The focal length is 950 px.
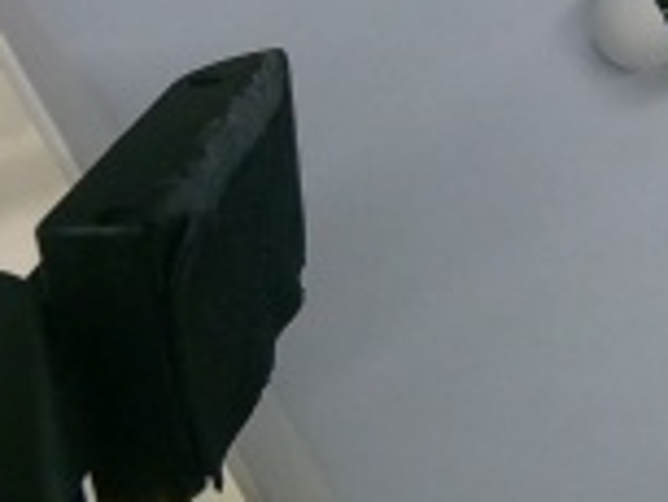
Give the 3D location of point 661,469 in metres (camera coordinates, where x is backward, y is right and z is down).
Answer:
(-0.249, 0.088, 0.059)

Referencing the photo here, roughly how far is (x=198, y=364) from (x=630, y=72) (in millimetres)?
224

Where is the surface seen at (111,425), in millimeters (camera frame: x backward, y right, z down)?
(-83, -17, 14)

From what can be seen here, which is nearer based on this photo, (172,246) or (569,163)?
(172,246)

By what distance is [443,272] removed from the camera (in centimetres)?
26.5

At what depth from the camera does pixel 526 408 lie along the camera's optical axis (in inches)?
10.06

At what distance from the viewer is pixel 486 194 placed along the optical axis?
0.268 m

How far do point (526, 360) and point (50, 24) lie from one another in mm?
167

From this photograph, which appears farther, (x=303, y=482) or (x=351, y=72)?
(x=351, y=72)

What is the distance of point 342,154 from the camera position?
0.899 ft

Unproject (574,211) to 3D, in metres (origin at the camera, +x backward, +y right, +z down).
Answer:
(-0.266, 0.069, -0.011)

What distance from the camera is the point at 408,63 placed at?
0.279 metres

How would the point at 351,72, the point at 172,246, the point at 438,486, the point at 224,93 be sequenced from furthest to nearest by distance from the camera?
the point at 351,72, the point at 438,486, the point at 224,93, the point at 172,246

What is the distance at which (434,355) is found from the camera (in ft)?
0.855

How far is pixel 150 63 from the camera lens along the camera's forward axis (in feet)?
0.932

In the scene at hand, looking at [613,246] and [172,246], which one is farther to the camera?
[613,246]

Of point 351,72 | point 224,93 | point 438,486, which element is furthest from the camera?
point 351,72

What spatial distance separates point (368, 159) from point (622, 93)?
0.256 feet

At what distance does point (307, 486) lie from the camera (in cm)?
25.5

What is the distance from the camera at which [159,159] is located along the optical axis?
0.285ft

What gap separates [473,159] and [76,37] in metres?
0.120

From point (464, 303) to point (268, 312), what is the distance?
0.554 feet
